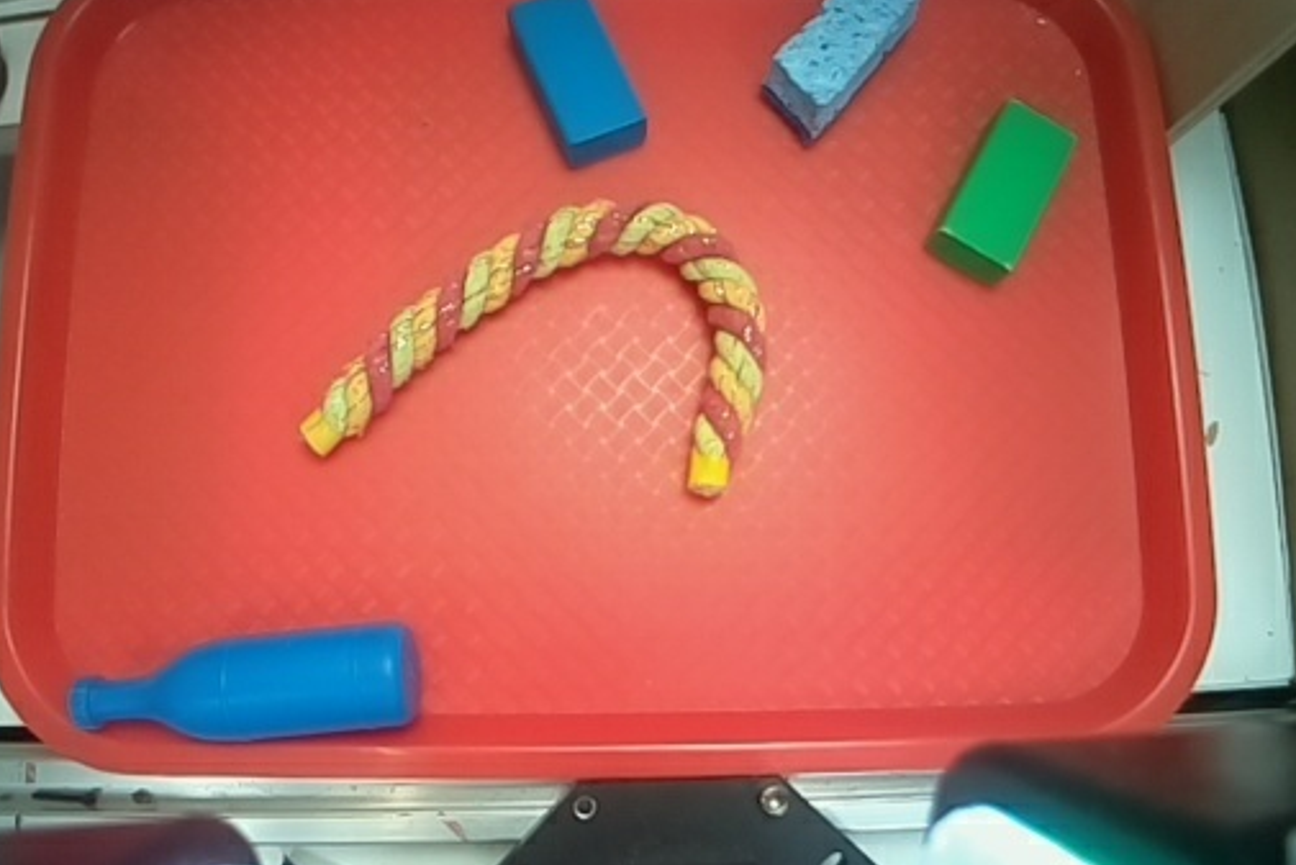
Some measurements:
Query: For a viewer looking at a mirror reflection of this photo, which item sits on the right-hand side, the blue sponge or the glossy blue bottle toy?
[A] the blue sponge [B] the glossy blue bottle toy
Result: B
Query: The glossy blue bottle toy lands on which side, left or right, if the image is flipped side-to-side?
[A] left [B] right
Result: B
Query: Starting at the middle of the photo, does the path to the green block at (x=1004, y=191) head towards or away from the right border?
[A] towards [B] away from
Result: A
